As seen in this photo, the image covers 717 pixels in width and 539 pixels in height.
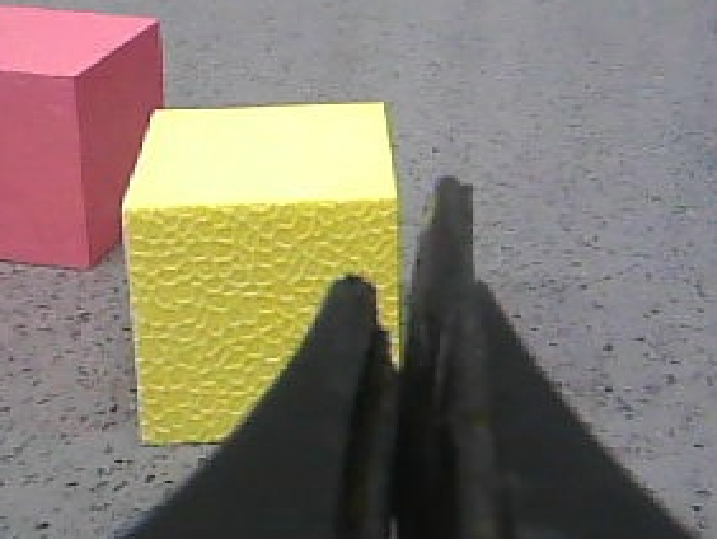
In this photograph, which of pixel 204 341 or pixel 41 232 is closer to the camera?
pixel 204 341

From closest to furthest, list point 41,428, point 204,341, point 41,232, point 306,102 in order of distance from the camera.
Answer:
point 204,341, point 41,428, point 41,232, point 306,102

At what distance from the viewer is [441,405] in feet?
0.333

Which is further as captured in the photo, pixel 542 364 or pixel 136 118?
pixel 136 118

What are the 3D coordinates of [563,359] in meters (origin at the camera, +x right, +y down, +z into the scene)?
(0.053, 0.023, 0.326)

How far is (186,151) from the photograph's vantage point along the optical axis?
299 mm

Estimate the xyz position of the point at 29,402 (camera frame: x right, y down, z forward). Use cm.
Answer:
(-8.0, 3.1, 31.6)

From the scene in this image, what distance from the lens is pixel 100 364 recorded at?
331 mm

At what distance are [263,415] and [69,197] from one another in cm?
28.5

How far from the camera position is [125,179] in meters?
0.392

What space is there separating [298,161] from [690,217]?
0.163 metres

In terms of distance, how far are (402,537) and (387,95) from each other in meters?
0.415

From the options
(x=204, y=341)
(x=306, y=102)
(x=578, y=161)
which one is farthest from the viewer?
(x=306, y=102)

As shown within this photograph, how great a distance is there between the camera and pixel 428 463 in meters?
0.102

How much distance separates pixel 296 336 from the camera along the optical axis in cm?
28.6

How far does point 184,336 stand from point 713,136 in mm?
256

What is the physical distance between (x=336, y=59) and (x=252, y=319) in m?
0.297

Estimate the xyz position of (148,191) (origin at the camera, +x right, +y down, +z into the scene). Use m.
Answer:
(-0.046, -0.017, 0.278)

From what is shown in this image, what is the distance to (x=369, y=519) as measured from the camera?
0.093 meters

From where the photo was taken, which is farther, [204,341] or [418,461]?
[204,341]

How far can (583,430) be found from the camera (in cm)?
9.4

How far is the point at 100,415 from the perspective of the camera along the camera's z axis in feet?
1.020

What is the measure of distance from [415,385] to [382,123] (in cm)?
20.4
